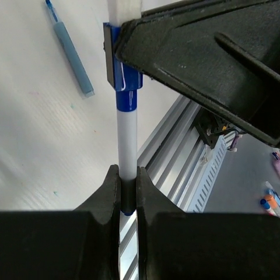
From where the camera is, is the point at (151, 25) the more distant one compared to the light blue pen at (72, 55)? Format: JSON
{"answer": false}

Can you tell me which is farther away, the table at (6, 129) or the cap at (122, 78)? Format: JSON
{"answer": "table"}

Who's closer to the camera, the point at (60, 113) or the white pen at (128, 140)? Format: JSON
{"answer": "white pen at (128, 140)"}

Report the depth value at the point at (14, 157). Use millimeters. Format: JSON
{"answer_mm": 190}

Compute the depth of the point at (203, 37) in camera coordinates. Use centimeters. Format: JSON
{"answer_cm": 7.8}

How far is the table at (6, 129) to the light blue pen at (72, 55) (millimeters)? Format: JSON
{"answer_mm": 104}

